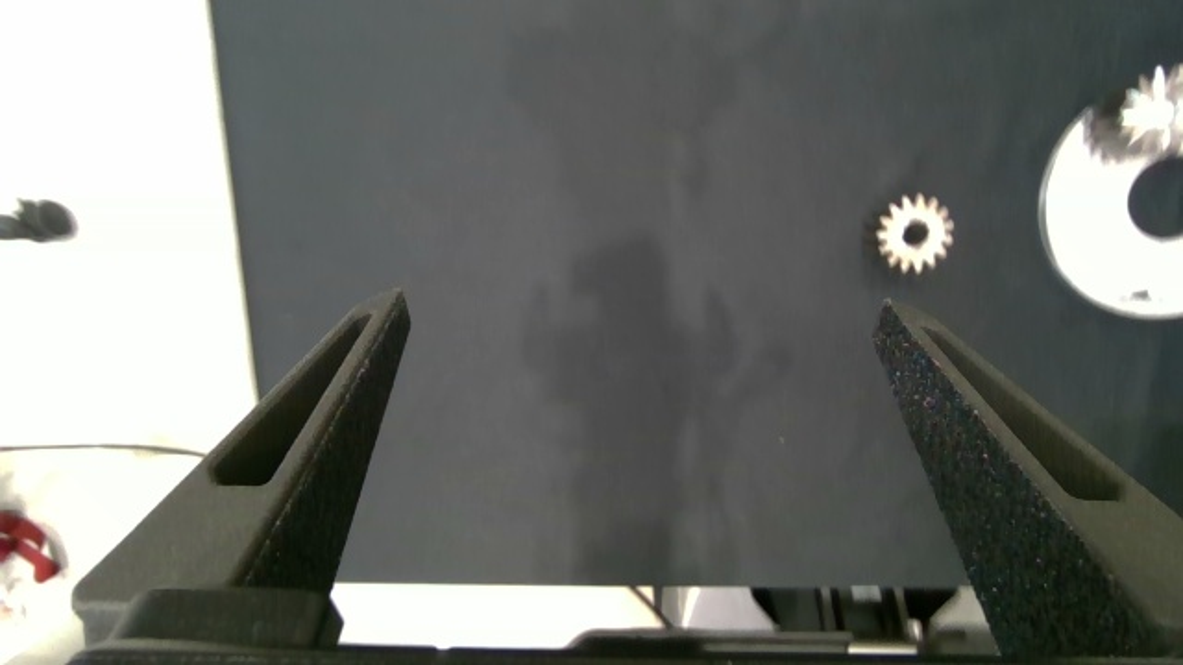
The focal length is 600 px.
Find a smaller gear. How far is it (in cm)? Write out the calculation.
Pixel: (914, 233)
Edge pixels: (887, 261), (942, 207)
Size in the image = √((942 - 887)² + (261 - 207)²) = 77 px
Actual size ≈ 4.2 cm
Distance = focal length × actual size / size in the image = 600 × 4.2 / 77 = 32.7 cm
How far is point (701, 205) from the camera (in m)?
0.373
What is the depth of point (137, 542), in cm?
6.7
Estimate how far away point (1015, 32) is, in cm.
34.6
